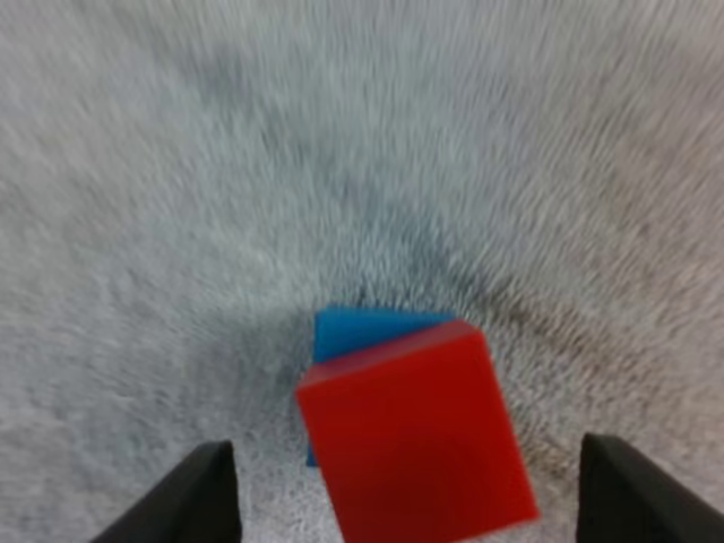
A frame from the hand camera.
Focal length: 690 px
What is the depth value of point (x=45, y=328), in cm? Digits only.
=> 20.7
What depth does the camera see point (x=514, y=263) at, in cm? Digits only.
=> 20.6
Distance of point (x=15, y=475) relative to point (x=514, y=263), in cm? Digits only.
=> 16.6
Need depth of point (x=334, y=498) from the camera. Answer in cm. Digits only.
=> 13.6
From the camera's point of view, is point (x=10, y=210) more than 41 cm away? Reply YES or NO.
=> NO
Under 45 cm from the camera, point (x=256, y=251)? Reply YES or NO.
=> YES
